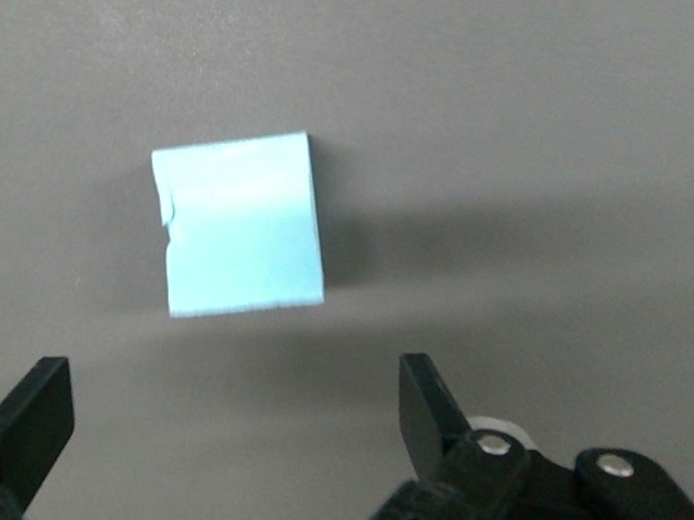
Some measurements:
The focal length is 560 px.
The sideways and vertical offset from the gripper's axis to the blue block is 4 mm to the left and 51 mm up.
The gripper's remaining advance to be level with the blue block is 51 mm.
